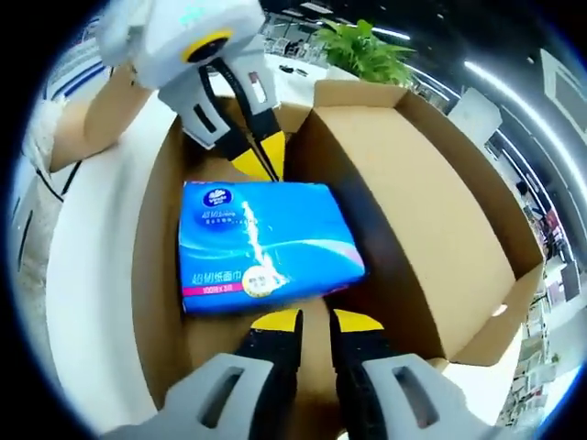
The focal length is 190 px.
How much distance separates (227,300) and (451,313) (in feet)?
0.47

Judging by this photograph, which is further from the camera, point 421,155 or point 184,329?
point 421,155

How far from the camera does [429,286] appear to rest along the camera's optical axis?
105mm

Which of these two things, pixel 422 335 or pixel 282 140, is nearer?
pixel 422 335

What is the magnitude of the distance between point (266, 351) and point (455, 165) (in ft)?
0.83

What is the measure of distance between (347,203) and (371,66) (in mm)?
554

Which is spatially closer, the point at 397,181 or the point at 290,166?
the point at 397,181

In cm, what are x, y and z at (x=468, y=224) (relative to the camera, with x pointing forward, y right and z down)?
(13.5, 14.8, 0.0)

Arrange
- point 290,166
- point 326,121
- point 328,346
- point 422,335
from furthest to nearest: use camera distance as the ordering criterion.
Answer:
point 290,166 → point 326,121 → point 328,346 → point 422,335

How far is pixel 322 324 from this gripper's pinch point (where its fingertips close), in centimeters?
4.6

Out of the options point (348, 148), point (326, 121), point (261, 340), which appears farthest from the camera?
point (326, 121)

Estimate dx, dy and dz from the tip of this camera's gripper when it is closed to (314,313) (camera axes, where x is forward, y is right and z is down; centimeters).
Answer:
(3.3, -0.7, 2.6)

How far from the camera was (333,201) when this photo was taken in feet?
0.55

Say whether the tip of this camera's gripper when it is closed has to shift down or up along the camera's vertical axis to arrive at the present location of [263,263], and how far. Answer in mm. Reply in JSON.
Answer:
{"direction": "up", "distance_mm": 32}

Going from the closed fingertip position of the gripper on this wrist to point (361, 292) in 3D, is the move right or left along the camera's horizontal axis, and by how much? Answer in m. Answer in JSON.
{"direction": "right", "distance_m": 0.033}

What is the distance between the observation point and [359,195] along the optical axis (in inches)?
6.04

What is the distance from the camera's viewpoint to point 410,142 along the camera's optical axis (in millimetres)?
188

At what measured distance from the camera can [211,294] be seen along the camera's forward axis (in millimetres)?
90

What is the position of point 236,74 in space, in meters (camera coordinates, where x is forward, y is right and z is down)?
(0.099, -0.052, -0.106)

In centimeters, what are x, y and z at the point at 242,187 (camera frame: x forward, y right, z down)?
(13.7, -5.0, -2.7)

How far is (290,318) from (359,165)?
0.13 meters

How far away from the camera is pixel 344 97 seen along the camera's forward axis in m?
0.21

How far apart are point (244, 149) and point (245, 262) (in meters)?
0.09

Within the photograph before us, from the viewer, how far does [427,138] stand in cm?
20.1

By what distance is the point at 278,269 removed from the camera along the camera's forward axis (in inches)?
4.44

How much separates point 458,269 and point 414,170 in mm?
102

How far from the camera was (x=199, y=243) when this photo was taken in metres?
0.10
